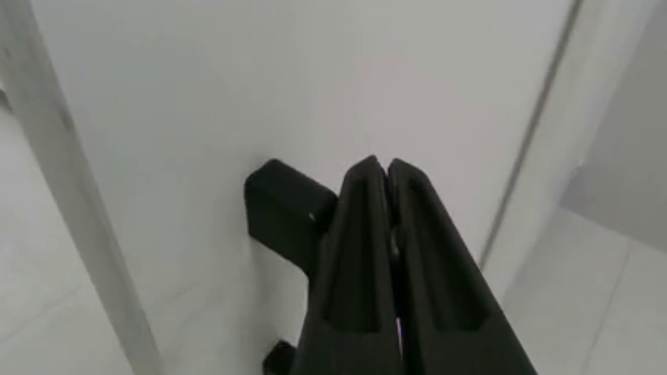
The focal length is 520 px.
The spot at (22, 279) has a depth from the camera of 89 cm.
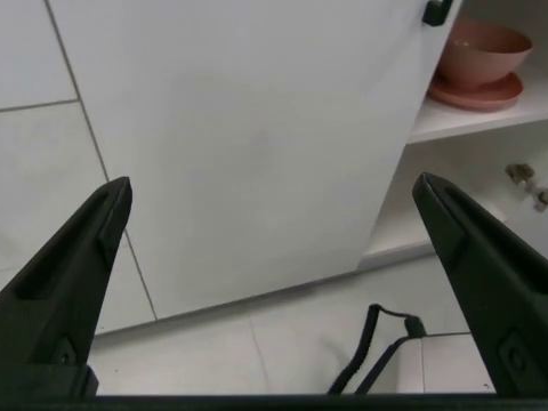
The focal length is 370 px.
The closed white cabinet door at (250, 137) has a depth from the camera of 41 cm.
